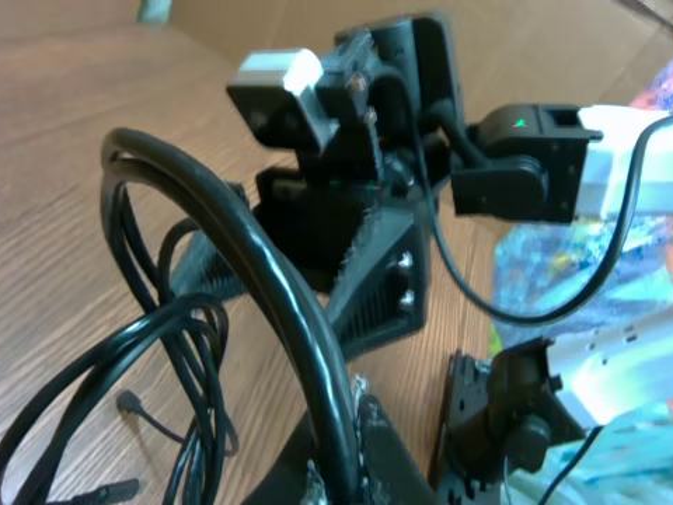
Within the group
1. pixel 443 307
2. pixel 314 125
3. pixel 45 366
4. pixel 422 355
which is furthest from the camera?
pixel 443 307

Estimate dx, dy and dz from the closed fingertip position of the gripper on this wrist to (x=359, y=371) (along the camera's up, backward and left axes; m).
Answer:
(-0.099, -0.416, -0.024)

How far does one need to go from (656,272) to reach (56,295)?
985mm

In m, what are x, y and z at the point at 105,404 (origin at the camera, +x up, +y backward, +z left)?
(-0.122, -0.371, 0.185)

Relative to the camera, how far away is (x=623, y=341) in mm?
338

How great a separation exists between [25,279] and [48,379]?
0.10 metres

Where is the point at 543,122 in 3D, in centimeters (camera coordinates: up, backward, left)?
(7.8, -26.8, -12.4)

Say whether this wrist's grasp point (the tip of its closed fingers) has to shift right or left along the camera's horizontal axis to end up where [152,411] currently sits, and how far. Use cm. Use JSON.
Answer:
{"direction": "left", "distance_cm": 15.5}

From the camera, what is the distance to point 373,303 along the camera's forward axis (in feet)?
0.67

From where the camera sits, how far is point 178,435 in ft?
1.24

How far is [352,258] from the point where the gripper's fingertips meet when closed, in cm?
10.4

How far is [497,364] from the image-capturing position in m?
0.41

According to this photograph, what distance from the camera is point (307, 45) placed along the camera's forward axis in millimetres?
851

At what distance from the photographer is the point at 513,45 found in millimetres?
737

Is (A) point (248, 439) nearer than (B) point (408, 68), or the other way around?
(B) point (408, 68)

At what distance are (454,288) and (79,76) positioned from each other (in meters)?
0.64

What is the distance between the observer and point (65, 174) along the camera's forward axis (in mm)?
521

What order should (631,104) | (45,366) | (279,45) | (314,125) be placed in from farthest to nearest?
(279,45), (631,104), (45,366), (314,125)

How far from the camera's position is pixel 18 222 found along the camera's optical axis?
453 mm

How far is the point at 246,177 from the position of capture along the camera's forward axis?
672mm

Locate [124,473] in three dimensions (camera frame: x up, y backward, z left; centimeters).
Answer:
(-16.5, -34.3, 15.8)

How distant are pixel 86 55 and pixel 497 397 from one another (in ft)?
2.44

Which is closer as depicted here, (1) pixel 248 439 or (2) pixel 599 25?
(1) pixel 248 439

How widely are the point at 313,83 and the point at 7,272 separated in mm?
365

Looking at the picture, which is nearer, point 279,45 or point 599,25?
point 599,25

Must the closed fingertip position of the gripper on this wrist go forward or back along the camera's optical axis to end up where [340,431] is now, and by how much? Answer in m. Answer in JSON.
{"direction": "back", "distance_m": 0.026}

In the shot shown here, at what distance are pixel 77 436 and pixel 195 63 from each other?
0.70m
